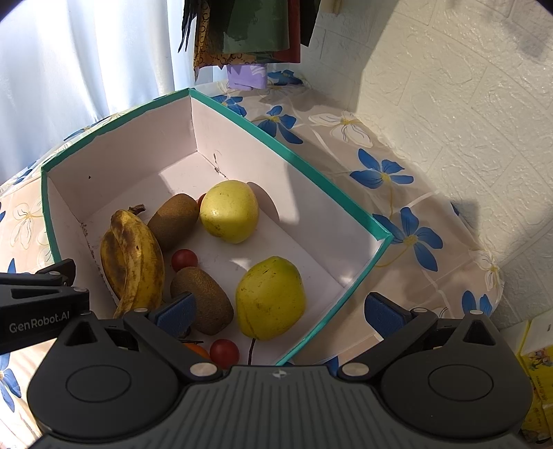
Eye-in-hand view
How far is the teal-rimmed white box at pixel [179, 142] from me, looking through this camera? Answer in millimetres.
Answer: 324 mm
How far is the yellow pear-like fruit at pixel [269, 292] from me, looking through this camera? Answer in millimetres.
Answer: 198 mm
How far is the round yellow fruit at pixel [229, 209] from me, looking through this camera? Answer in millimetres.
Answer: 242 mm
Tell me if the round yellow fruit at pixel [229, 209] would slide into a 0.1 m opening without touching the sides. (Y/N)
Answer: Y
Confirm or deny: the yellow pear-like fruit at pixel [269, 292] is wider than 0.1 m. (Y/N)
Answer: N
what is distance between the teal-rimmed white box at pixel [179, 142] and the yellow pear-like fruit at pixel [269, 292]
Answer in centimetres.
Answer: 24.9 cm
